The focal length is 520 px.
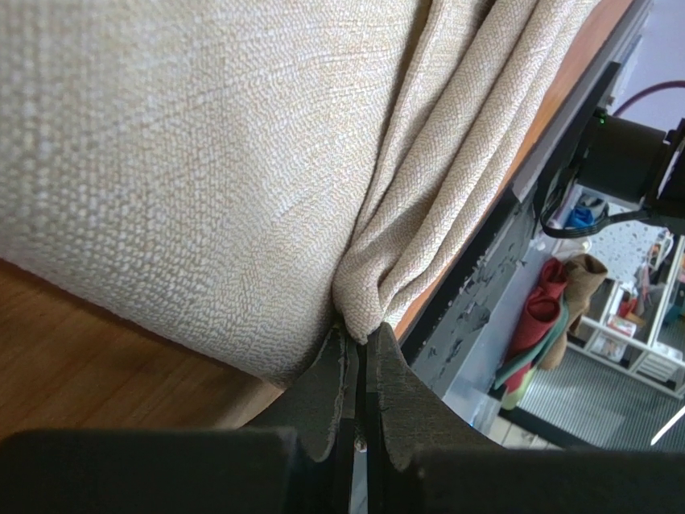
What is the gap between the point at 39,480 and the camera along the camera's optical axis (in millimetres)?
32

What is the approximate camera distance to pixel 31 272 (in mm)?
63

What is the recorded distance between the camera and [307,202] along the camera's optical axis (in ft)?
0.338

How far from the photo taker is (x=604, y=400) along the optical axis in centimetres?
399.7

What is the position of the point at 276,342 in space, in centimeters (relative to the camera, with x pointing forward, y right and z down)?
(11.2, -1.4, 1.8)

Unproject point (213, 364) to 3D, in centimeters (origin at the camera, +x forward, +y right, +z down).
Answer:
(10.6, -2.6, 2.2)

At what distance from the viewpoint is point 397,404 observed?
0.285 ft

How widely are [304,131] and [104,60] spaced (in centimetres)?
4.3

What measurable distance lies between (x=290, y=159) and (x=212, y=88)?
0.024 meters

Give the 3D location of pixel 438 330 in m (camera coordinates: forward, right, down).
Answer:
(0.283, 0.053, 0.040)

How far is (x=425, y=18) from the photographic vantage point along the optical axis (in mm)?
118

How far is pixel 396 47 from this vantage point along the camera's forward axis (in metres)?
0.112

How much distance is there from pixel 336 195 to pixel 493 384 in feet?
2.420

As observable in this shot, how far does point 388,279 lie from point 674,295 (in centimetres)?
480.9

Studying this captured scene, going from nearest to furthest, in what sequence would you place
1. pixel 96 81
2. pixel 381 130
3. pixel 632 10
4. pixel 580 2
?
pixel 96 81
pixel 381 130
pixel 580 2
pixel 632 10

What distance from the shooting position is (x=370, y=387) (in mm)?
95

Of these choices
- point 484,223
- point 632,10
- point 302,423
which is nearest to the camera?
point 302,423

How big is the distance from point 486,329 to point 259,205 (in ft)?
1.318

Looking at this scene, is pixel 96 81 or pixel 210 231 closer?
pixel 96 81

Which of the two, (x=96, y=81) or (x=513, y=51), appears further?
(x=513, y=51)

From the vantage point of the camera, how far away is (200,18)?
2.55 inches

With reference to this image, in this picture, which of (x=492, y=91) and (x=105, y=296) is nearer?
(x=105, y=296)

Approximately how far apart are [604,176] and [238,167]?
414 millimetres
